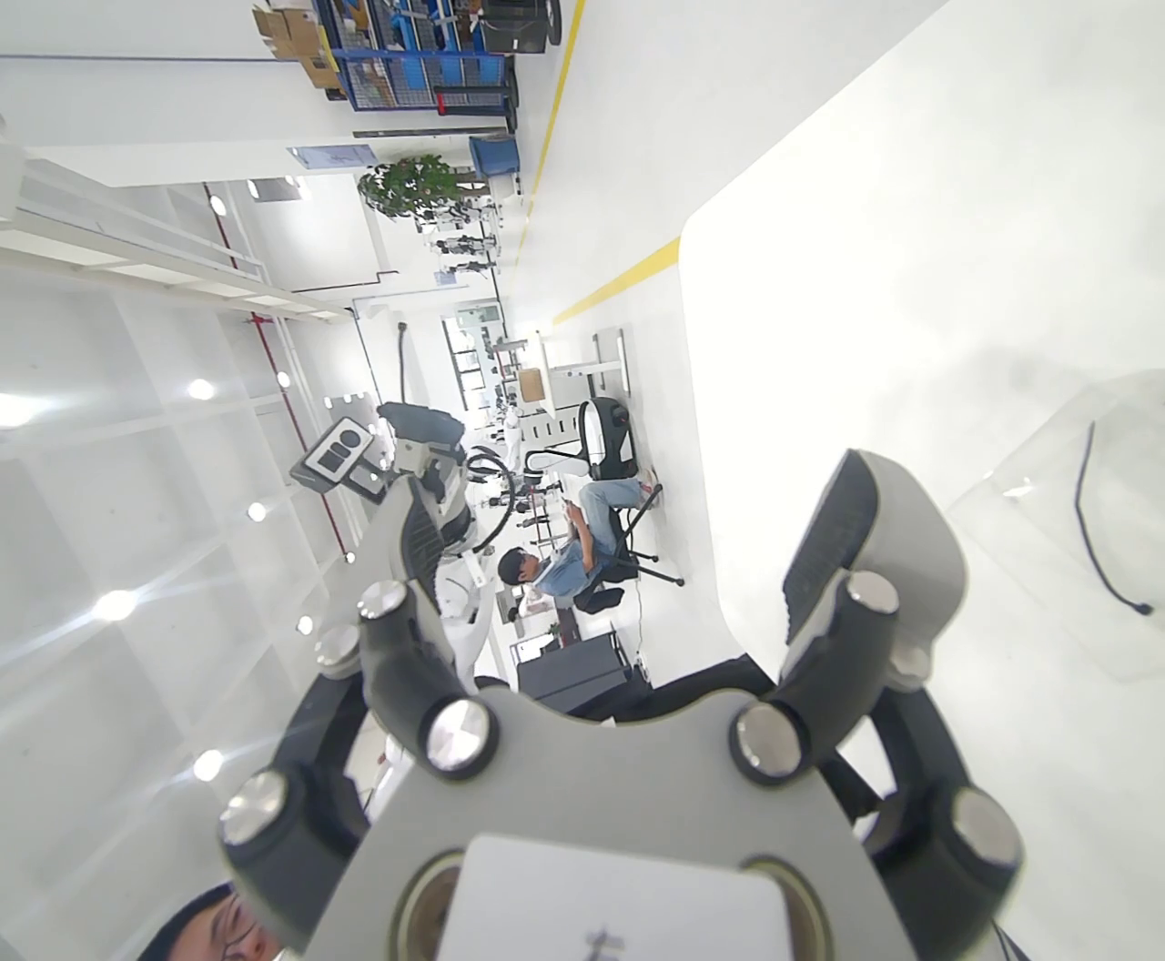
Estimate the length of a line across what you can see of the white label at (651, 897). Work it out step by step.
Actual size ≈ 3.3 cm
Opposite edges: (454, 897), (783, 897)
Size in pixels = 783 − 454 = 329 px
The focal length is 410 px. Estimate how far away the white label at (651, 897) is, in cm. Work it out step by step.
Distance = focal length × actual size ÷ size in pixels = 410 × 3.3 ÷ 329 = 4.1 cm
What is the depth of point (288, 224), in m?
5.665
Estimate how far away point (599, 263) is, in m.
2.978
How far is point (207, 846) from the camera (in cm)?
358.0
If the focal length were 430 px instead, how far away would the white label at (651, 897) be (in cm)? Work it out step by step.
Distance = focal length × actual size ÷ size in pixels = 430 × 3.3 ÷ 329 = 4.3 cm
